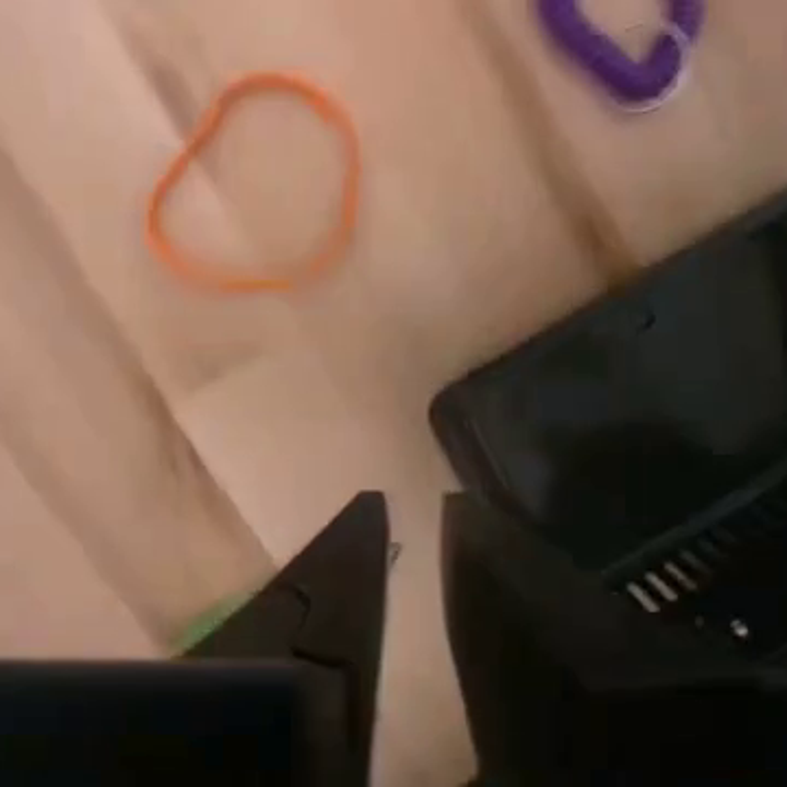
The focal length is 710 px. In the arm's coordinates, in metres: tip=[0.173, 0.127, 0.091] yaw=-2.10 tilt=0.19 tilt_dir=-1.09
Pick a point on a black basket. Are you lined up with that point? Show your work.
Black basket: at (768, 433)
Spot straight below the gripper: (357, 388)
Gap right in the image ≈ 0.134 m
Gap up in the image ≈ -0.017 m
Image right, in the arm's axes = (cos(yaw), sin(yaw)) = (cos(-2.10), sin(-2.10)) = (-0.505, -0.863)
Image up, in the arm's axes = (-sin(yaw), cos(yaw)) = (0.863, -0.505)
Move = gap right * image right + gap up * image up = 0.134 * (-0.505, -0.863) + (-0.017) * (0.863, -0.505) = (-0.082, -0.107) m
New position = tip + move = (0.173, 0.127) + (-0.082, -0.107) = (0.091, 0.020) m
Length of the move = sqrt((-0.082)^2 + (-0.107)^2) = 0.135 m
Lined up (within 0.02 m)? 0.135 >= 0.02, so no
